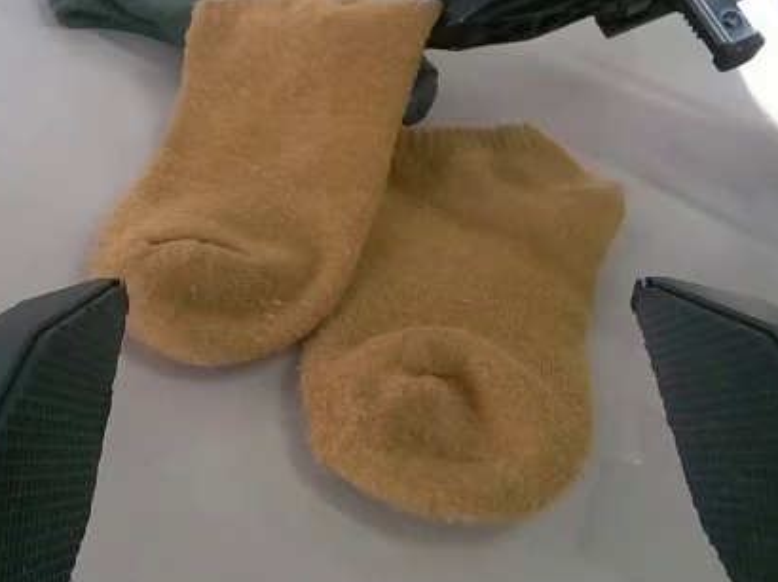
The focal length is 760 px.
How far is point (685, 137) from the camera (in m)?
0.333
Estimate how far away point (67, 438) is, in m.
0.080
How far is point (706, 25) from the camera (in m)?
0.218
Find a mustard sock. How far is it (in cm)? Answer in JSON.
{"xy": [444, 372], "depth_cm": 18.1}
